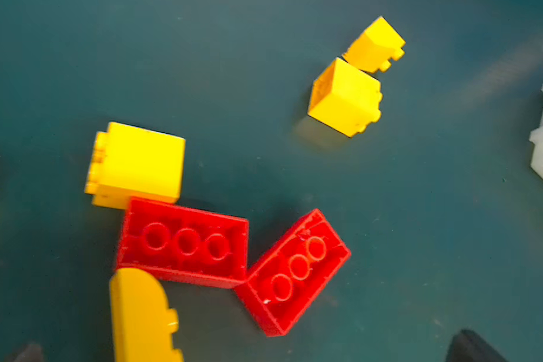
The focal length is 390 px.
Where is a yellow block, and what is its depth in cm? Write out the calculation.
Pixel: (137, 163)
Edge pixels: (91, 160), (181, 178)
Size in pixels = sqrt((181 - 91)**2 + (178 - 160)**2) = 92 px
Physical size ~ 4.4 cm
Depth = focal length * physical size / size in pixels = 390 * 4.4 / 92 = 18.7 cm
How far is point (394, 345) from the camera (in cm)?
24.1
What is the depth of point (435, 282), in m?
0.27
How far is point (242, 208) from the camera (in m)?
0.24
